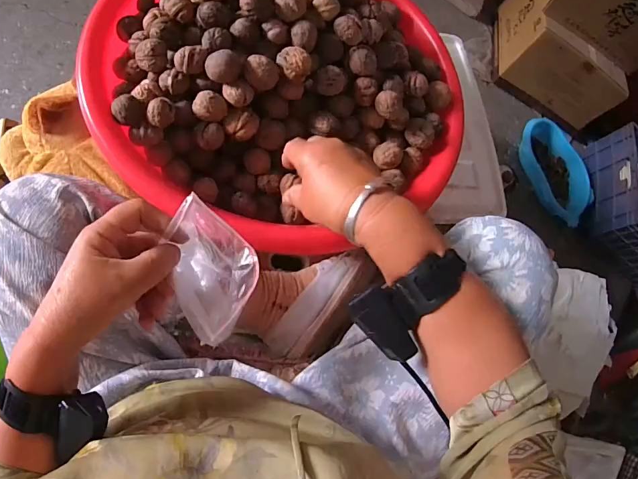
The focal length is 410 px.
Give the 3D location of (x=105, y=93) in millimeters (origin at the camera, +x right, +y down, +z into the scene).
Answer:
(-228, -168, 393)

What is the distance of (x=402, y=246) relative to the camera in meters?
0.33

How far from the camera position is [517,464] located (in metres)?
0.25

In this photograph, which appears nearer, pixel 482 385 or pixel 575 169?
pixel 482 385

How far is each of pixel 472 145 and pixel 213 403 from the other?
62.2 centimetres

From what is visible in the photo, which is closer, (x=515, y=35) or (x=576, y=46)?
(x=576, y=46)

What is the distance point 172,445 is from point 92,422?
65 mm

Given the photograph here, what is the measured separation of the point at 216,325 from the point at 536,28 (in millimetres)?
1191

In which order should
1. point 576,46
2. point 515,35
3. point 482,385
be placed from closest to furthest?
point 482,385, point 576,46, point 515,35

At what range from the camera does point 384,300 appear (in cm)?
33.5

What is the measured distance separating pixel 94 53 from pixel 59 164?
0.17 metres

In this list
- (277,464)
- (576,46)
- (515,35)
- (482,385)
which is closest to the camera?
(277,464)

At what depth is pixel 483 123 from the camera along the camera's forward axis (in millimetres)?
715

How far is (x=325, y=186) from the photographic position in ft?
1.17

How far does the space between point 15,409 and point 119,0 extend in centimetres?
48.3

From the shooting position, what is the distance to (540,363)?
65.2 centimetres

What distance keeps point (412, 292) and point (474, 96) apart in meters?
0.56

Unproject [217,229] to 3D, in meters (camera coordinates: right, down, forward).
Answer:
(-0.082, -0.008, 0.328)

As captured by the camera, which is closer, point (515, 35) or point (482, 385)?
point (482, 385)

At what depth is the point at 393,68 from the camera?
1.574 ft

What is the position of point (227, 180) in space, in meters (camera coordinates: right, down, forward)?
(-0.104, -0.069, 0.466)

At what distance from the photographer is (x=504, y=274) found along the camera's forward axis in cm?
36.9

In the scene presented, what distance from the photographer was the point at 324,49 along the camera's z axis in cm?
44.3
